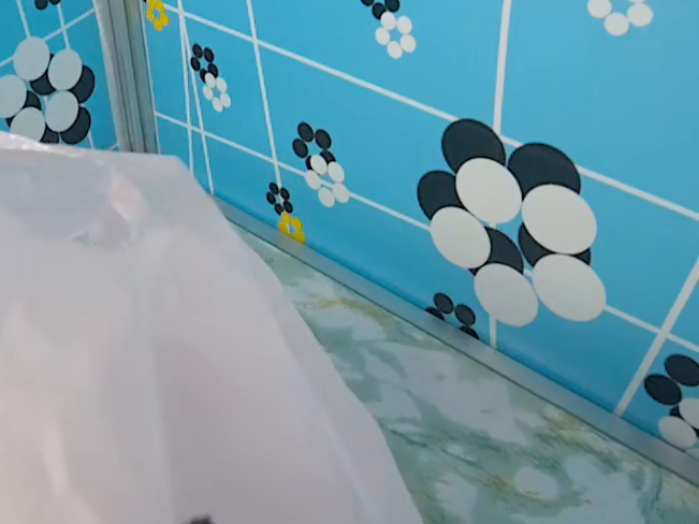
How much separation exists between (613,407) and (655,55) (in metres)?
0.283

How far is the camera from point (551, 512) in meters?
0.579

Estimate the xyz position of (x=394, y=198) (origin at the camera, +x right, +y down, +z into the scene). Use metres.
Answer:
(0.036, -0.060, 0.707)

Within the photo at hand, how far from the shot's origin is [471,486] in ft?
1.929

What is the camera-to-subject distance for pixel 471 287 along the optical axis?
0.703 meters

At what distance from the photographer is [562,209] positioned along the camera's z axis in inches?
24.14

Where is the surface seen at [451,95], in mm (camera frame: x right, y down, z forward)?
(78, -131, 617)

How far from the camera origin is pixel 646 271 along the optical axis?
599 millimetres

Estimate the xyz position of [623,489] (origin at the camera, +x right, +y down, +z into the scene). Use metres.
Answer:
(0.179, 0.143, 0.597)

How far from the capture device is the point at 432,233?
0.701m

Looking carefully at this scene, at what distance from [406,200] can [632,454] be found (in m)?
0.247

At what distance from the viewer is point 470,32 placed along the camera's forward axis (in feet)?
1.893

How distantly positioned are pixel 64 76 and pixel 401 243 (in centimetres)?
41.6

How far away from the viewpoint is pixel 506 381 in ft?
2.173

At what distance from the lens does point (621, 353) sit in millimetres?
648
